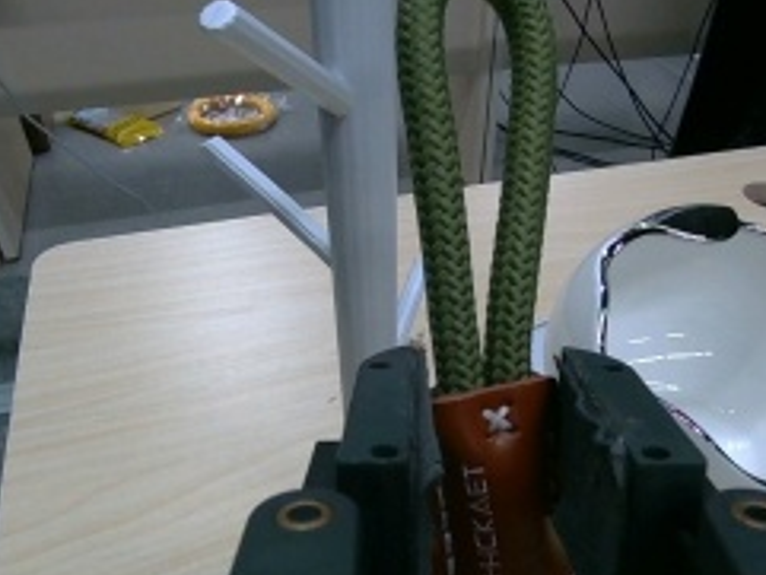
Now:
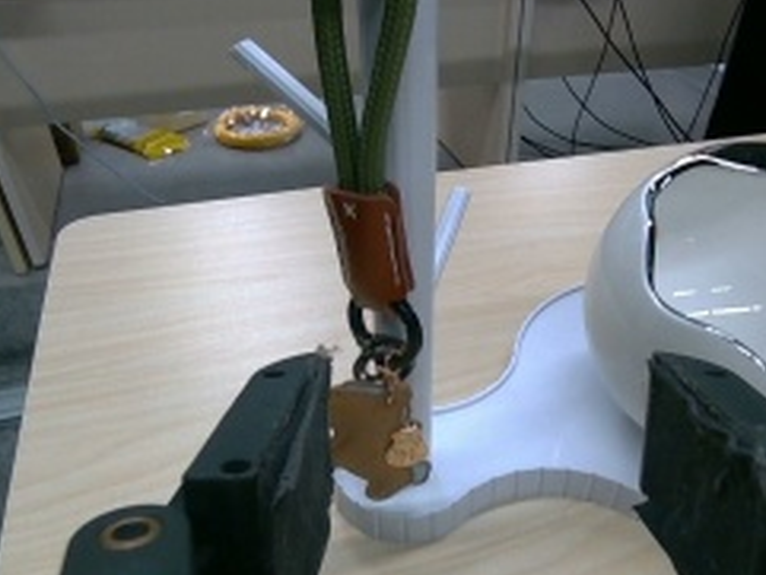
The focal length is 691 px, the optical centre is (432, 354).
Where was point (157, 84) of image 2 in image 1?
[129, 75]
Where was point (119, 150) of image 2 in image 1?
[91, 138]
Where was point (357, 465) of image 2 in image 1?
hidden
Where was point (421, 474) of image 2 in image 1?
hidden
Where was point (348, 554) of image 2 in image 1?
out of view
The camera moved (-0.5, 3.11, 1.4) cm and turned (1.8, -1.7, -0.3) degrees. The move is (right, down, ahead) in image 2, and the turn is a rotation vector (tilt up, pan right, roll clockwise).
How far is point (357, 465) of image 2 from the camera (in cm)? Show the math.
Same point in image 1: hidden, so can't triangulate
Estimated depth ≈ 24.2 cm
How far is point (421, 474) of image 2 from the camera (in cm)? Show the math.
Same point in image 1: hidden, so can't triangulate
Estimated depth ≈ 26.4 cm
